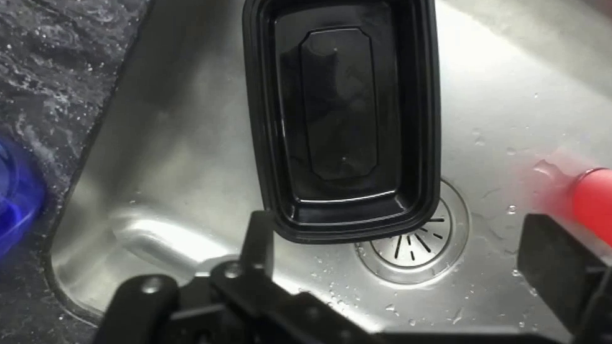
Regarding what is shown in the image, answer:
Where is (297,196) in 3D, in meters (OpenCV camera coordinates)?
(-0.008, 0.023, 0.427)

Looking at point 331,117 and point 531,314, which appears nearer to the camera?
point 331,117

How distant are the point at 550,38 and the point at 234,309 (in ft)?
1.32

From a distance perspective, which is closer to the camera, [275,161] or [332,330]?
[332,330]

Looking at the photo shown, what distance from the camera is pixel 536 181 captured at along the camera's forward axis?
0.43 m

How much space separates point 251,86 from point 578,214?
328 millimetres

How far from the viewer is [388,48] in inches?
15.84

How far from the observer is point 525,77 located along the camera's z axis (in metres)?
0.41

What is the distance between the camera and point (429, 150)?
0.38 metres

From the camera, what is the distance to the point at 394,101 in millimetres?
413

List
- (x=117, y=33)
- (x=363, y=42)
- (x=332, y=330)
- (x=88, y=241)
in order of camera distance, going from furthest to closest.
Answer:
(x=363, y=42)
(x=88, y=241)
(x=117, y=33)
(x=332, y=330)

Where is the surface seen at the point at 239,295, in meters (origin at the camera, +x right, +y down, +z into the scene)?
(-0.015, 0.029, 0.106)

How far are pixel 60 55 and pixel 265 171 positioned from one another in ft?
0.55

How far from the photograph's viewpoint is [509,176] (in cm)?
43.4

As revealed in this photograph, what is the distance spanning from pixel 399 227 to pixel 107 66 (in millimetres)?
255

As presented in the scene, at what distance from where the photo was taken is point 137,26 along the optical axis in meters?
0.26

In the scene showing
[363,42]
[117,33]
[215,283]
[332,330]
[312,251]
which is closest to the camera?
[332,330]

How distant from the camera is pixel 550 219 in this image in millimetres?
148

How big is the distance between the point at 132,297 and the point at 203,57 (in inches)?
12.87

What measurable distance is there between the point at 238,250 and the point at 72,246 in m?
0.14

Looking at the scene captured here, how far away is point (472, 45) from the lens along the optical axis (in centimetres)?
40.3

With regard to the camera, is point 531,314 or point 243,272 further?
point 531,314

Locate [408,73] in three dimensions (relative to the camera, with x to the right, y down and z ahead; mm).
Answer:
(89, -85, 392)
